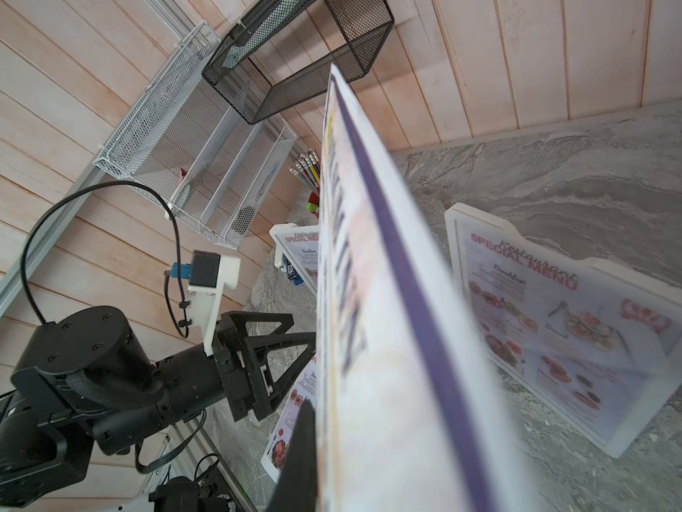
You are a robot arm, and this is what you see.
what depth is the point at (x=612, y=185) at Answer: 40.5 cm
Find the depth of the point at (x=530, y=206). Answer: 45.3 cm
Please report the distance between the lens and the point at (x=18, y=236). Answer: 48.2 cm
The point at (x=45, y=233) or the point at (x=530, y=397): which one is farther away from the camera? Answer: The point at (x=45, y=233)
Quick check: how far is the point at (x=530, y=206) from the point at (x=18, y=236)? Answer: 88.6 cm
